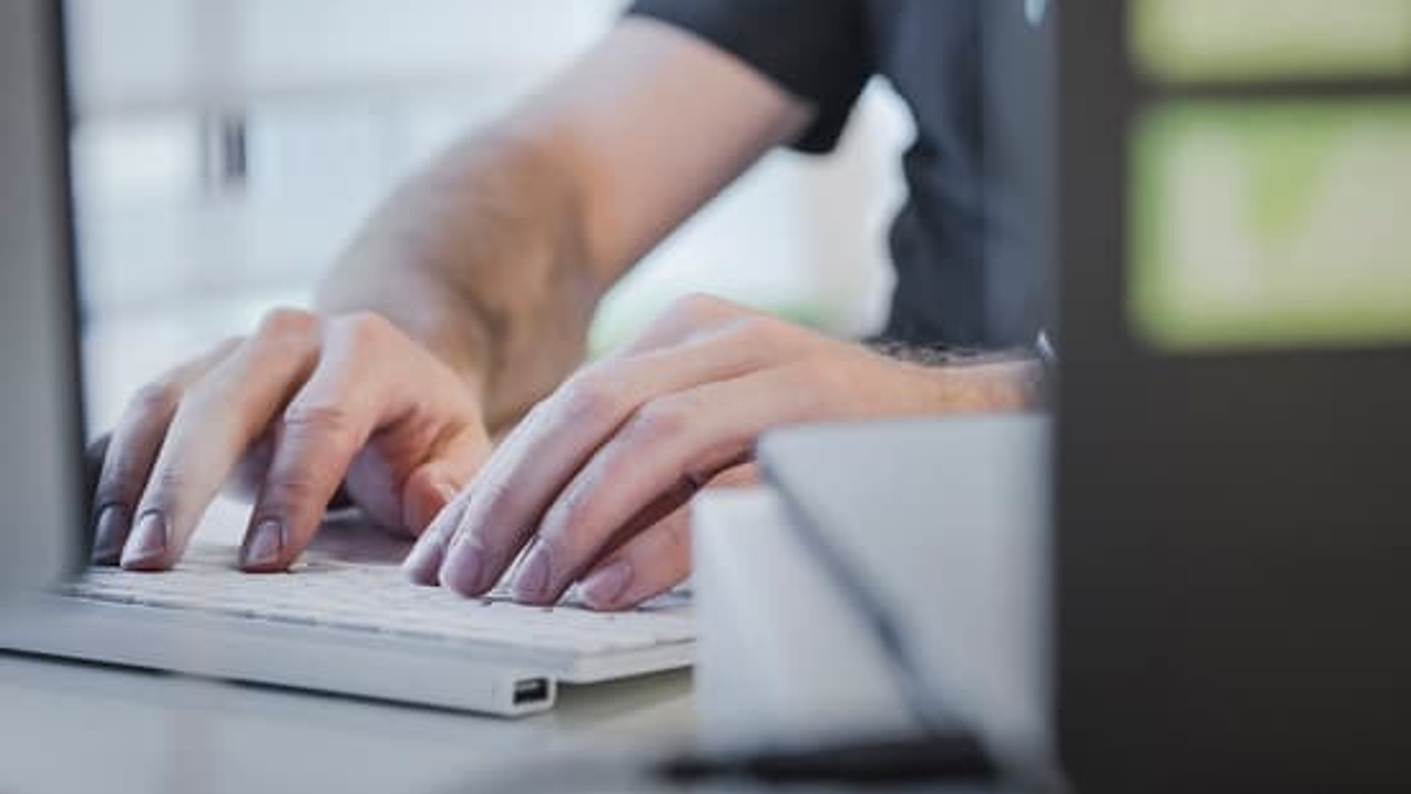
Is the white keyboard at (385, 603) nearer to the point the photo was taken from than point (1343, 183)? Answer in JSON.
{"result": false}
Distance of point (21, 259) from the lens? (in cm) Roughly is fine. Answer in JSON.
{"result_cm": 106}
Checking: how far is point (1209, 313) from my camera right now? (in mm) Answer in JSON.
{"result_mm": 746}
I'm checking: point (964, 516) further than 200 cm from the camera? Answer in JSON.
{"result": false}
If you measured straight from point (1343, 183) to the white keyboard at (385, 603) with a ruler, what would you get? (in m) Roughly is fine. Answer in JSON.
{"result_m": 0.47}
